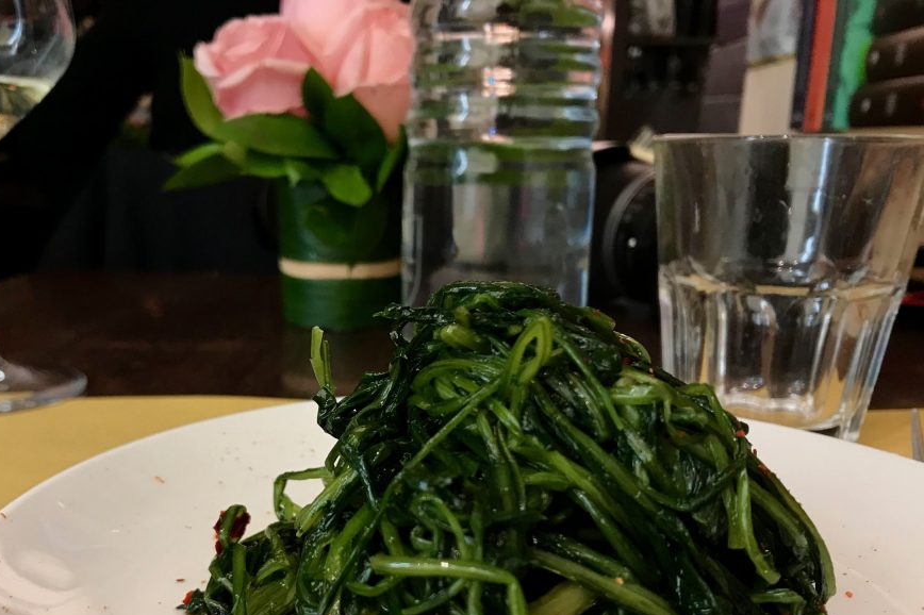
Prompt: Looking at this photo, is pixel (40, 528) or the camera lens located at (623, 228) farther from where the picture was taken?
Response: The camera lens located at (623, 228).

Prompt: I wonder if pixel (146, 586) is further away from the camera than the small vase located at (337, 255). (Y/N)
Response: N.

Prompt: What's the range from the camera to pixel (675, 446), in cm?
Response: 32.1 cm.

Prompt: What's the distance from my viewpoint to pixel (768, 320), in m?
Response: 0.466 m.

